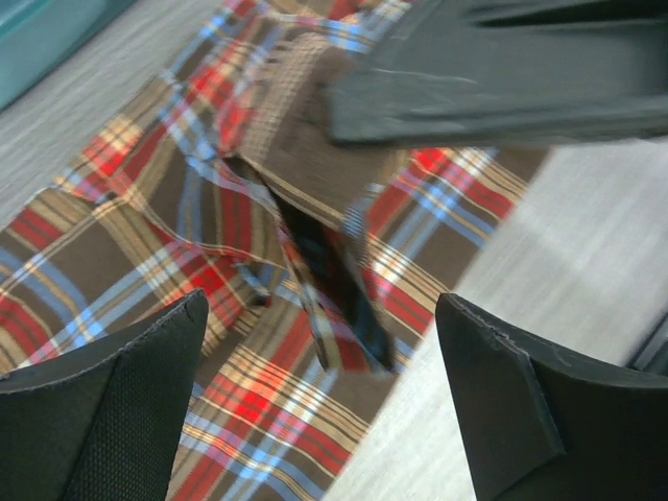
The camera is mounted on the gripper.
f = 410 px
Operator: Teleop check — nudging the hand 7cm forward, would it still be short of the plaid shirt at x=125, y=240? Write 1 for yes and 0 for no.
Robot: 1
Operator: Estimate how far the plaid shirt at x=125, y=240 sits to the left or right of the gripper tips. Roughly is fine.
Robot: Left by 14cm.
